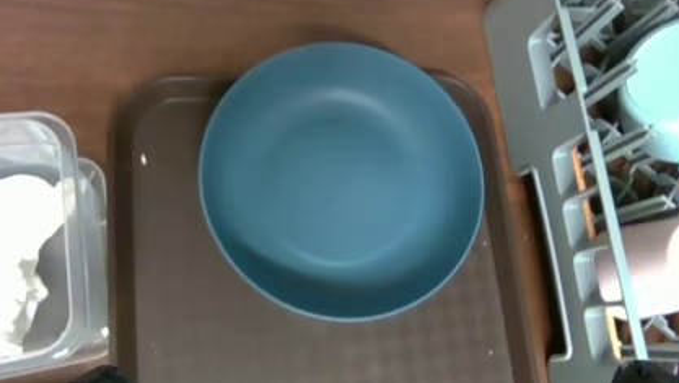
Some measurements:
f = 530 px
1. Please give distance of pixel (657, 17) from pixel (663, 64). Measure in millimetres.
Somewhere around 61 millimetres.
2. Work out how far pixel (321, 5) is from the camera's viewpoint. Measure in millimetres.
Around 459 millimetres.
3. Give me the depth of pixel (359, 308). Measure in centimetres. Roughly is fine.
About 36 centimetres from the camera.
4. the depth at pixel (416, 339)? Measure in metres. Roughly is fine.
I'd estimate 0.40 metres.
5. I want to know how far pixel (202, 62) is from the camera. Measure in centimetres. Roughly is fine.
Close to 43 centimetres.
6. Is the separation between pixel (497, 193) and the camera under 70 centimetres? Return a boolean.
true
